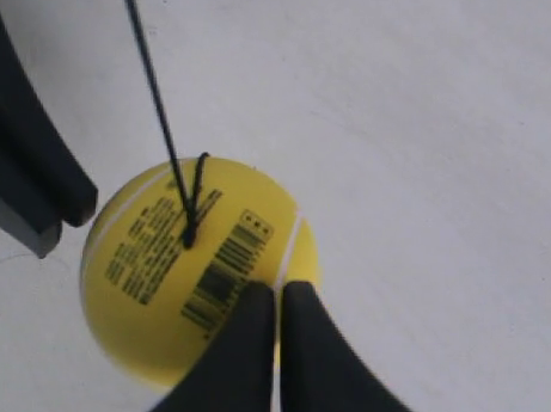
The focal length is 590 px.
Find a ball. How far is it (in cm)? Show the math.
Position in the image: (158, 297)
Edges: (89, 326), (285, 191)
Apparent span = √((285 − 89)² + (326 − 191)²) = 238 px
Real span ≈ 4.7 cm
Depth = focal length × real span ÷ apparent span = 590 × 4.7 ÷ 238 = 11.7 cm
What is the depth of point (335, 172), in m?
0.26
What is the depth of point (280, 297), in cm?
11.0
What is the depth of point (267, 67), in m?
0.30
